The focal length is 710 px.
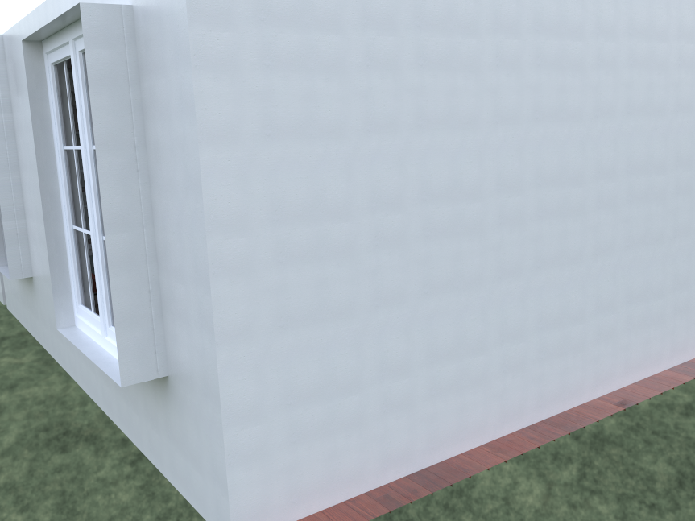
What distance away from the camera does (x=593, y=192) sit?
478 centimetres

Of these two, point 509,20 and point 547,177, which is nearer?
point 509,20

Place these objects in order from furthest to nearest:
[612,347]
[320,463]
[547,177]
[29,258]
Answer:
1. [29,258]
2. [612,347]
3. [547,177]
4. [320,463]

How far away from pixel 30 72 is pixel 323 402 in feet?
9.84

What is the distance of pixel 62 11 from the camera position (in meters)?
4.73

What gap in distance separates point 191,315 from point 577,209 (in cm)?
264

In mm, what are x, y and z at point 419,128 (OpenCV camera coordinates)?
(391, -720, 3863)

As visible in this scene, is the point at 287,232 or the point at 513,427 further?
the point at 513,427

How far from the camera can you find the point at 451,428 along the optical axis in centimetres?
429

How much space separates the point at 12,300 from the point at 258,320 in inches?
236

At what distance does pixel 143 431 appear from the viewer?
455 centimetres

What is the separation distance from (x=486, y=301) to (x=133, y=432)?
97.0 inches

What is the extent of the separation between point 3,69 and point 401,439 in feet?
17.0

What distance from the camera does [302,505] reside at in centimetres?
375

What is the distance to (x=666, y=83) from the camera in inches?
201

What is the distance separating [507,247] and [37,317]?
4956mm

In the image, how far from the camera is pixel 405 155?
383 centimetres

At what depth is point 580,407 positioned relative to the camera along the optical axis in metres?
4.94

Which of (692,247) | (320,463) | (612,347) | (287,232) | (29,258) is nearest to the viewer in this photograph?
(287,232)

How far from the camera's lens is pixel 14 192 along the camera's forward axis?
682 centimetres

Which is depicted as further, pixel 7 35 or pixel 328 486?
pixel 7 35

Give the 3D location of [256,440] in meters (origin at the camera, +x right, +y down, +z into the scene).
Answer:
(-0.45, 0.89, 3.54)

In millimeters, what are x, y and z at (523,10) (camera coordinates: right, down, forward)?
(1051, -1487, 4200)
